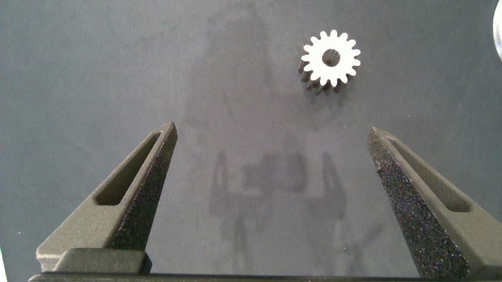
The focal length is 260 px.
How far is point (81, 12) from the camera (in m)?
0.28
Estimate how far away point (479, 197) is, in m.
0.24
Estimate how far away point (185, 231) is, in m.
0.26
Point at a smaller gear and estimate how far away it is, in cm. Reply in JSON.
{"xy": [326, 74], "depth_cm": 22.0}
